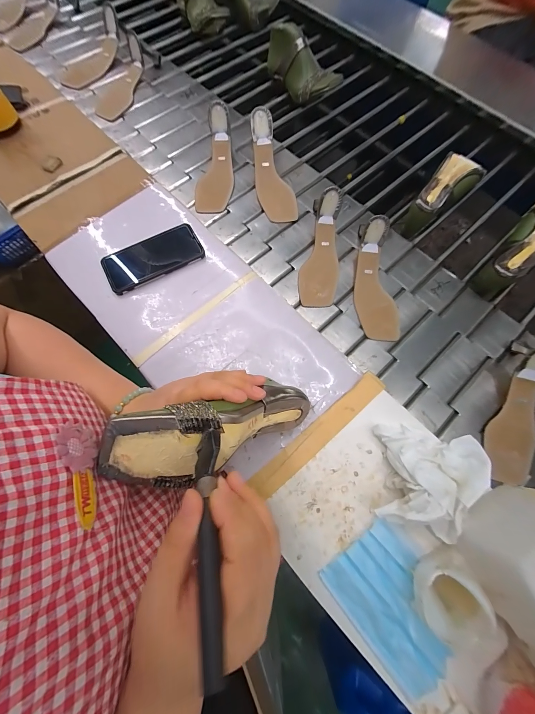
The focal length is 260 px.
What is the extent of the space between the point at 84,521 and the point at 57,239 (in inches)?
19.46

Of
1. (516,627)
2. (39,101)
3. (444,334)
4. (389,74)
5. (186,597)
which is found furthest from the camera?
(389,74)

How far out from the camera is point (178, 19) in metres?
0.738

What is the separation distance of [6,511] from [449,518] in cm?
40.5

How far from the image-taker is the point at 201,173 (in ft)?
1.908

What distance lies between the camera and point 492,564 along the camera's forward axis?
273mm

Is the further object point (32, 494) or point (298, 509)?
point (298, 509)

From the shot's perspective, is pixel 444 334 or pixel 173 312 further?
pixel 444 334

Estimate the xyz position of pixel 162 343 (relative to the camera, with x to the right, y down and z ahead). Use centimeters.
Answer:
(-16.3, -2.2, 41.2)

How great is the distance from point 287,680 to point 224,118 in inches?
60.39

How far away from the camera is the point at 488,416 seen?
43.4cm

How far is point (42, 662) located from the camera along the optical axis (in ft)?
0.459

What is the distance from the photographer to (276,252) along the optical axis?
528mm

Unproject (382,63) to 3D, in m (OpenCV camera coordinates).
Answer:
(0.303, -0.771, 0.695)

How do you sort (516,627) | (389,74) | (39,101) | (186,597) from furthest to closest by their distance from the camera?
(389,74) → (39,101) → (516,627) → (186,597)

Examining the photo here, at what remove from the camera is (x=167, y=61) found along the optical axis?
0.685 m

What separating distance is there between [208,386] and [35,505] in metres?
0.138

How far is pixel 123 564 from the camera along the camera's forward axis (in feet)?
0.652

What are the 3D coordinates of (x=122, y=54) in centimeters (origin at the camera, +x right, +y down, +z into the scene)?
(-37.9, -79.0, 69.1)

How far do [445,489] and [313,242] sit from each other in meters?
0.465

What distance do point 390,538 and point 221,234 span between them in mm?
578

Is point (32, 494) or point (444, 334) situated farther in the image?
point (444, 334)

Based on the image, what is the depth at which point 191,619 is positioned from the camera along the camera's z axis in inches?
5.77
